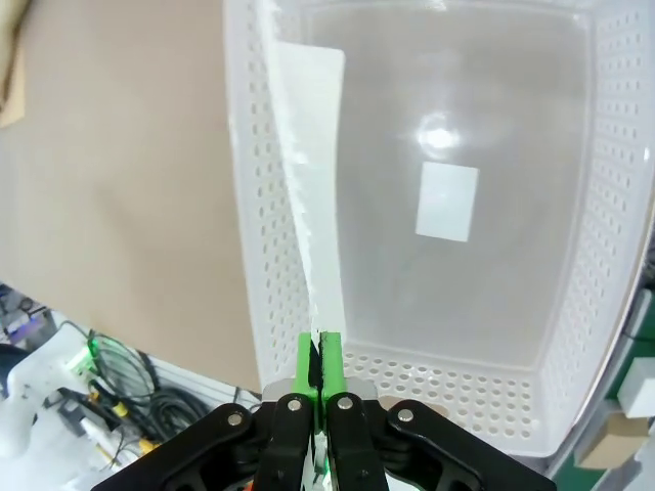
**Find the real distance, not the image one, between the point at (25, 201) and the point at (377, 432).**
About 62.9cm apart.

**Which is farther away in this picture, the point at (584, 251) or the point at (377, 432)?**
The point at (584, 251) sits farther back.

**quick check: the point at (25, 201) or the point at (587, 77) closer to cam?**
I'd say the point at (587, 77).

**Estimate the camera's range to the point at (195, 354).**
It's roughly 40.0cm from the lens.

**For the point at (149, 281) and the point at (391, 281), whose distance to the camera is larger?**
The point at (149, 281) is the more distant one.

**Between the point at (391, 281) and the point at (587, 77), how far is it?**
Estimated: 19.5cm.

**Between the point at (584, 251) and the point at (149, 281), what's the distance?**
roughly 40.5cm

